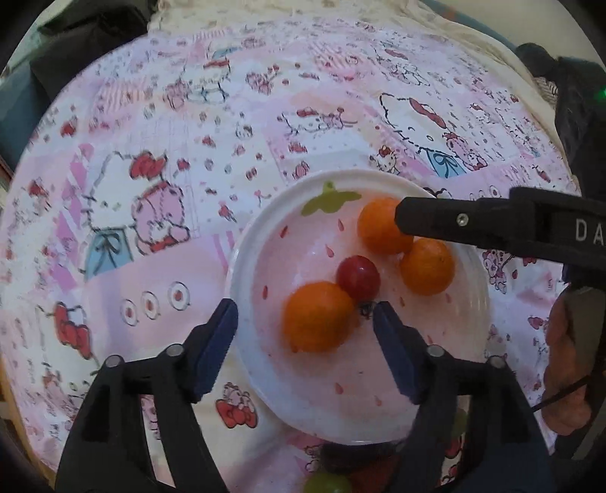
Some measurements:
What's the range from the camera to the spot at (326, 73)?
The camera's distance to the spot at (326, 73) comes out to 10.2 inches.
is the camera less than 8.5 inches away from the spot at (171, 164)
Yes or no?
yes
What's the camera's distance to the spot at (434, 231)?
The camera is separated from the spot at (434, 231) by 3.7 inches.
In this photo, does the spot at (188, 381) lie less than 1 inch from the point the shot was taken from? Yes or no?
no
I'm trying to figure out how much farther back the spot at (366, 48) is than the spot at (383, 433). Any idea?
Relative to the camera, the spot at (366, 48) is deeper than the spot at (383, 433) by 7.9 inches.
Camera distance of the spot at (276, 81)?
The spot at (276, 81) appears at a camera distance of 9.6 inches.
